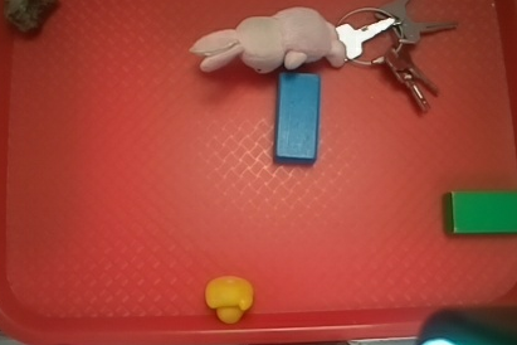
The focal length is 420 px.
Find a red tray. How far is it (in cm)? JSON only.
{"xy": [121, 168], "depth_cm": 29.7}
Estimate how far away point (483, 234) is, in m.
0.296
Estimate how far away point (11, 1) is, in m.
0.290
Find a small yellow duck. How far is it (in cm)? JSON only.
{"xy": [229, 297], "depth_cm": 27.4}
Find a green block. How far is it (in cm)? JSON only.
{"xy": [489, 210], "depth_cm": 28.3}
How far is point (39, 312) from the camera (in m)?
0.288
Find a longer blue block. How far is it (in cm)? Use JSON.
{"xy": [298, 115], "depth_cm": 28.8}
